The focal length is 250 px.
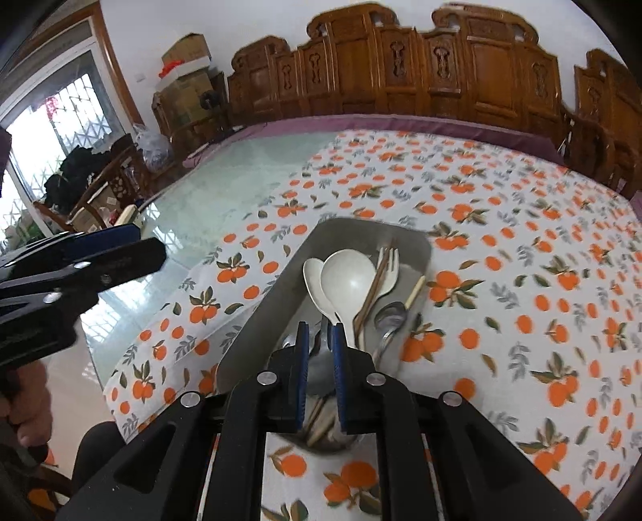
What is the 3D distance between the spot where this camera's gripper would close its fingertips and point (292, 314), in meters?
0.127

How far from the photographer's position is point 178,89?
1.217 meters

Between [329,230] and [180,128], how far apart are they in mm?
1772

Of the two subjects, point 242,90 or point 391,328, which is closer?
point 391,328

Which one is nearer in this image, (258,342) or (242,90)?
(258,342)

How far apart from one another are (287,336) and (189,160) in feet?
5.014

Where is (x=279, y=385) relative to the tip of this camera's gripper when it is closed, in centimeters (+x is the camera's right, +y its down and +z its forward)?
(-1.5, 0.3, -5.2)

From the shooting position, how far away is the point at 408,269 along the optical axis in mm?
257

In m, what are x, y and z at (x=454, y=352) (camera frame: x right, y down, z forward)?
(0.121, 0.074, 0.189)

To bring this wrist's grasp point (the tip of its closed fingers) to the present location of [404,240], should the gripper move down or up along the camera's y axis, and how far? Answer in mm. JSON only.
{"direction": "up", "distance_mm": 66}

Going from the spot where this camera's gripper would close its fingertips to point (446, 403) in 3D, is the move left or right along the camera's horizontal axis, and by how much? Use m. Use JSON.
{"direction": "right", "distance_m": 0.039}

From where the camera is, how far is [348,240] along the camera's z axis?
27.7 cm

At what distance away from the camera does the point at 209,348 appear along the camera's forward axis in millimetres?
252

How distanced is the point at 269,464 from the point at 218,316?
18.2 cm

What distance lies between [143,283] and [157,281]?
4.5 cm

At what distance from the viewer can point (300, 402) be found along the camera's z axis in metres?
0.073

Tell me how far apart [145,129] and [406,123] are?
1.916 meters

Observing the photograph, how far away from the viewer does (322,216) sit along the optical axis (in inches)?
14.19

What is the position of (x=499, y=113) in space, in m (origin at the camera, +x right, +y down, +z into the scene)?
(0.803, -0.702, 0.708)

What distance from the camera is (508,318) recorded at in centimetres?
19.0

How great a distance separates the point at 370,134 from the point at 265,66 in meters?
1.299

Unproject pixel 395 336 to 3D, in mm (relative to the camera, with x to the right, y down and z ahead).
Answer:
(69, 60, 214)

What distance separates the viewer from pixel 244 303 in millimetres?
285

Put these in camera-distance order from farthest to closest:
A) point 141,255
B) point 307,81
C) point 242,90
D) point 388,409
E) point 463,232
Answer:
point 242,90, point 307,81, point 463,232, point 141,255, point 388,409

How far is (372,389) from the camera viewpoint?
0.075 meters

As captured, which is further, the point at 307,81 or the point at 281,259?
the point at 307,81

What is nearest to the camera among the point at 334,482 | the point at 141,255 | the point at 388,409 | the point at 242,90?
the point at 388,409
